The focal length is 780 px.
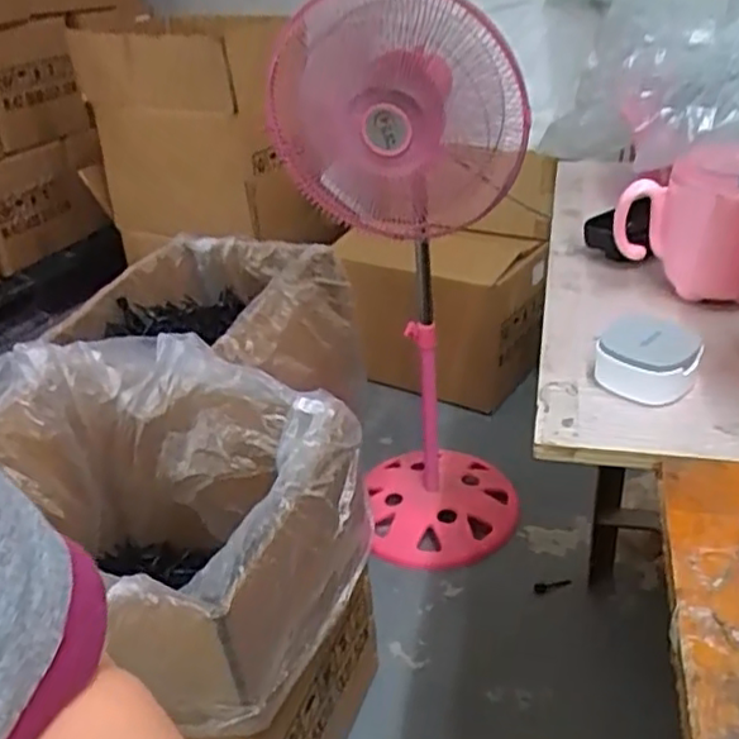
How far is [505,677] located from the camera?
1.11 m

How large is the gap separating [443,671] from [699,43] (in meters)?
0.89

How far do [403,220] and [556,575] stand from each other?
0.62m

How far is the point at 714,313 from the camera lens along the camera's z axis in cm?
52.3

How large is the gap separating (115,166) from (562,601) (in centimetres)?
139.1

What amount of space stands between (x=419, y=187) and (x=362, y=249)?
583 millimetres

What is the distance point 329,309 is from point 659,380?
2.994 feet

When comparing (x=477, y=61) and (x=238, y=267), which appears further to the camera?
(x=238, y=267)

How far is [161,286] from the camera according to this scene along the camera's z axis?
135.9 cm

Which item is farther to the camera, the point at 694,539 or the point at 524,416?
the point at 524,416

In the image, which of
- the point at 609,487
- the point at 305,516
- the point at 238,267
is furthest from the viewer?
the point at 238,267

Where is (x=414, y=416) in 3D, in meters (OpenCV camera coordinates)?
(0.094, 0.100, 1.630)

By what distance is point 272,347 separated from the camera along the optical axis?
1195mm

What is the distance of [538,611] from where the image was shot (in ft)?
3.93

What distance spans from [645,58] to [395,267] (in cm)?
102.0

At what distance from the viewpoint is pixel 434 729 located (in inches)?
43.82

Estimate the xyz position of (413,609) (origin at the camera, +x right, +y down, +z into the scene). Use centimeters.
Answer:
(7.0, 38.4, 123.8)

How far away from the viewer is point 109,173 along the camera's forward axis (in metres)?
1.89

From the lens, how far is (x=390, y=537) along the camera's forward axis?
52.66 inches

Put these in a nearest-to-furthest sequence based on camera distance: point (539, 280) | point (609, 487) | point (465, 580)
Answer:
point (609, 487)
point (465, 580)
point (539, 280)

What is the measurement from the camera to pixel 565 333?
0.51 metres

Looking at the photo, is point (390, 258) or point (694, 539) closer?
point (694, 539)

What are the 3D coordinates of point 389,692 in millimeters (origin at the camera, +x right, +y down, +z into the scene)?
(29, 480, 1146)
